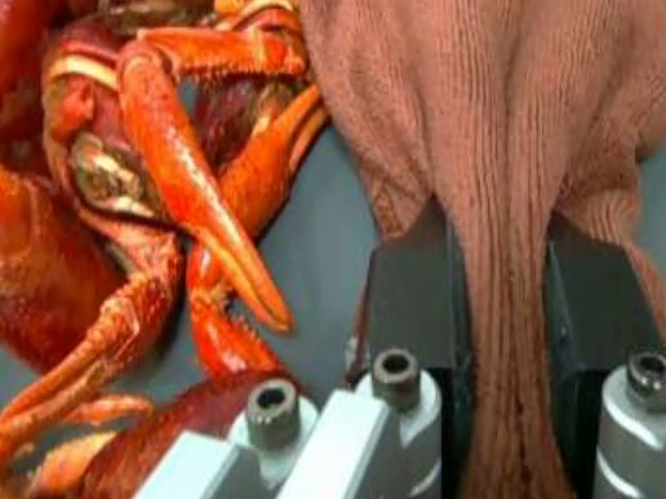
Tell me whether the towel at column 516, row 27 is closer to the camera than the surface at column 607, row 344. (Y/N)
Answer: N
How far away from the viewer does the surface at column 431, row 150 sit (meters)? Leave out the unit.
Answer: 0.123
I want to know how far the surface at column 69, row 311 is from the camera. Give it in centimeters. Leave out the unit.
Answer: 14.6
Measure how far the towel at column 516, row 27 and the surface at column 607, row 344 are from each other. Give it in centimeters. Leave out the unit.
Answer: 6.3
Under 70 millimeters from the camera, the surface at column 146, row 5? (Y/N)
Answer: N
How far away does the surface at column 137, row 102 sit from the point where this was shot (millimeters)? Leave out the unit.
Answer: 151
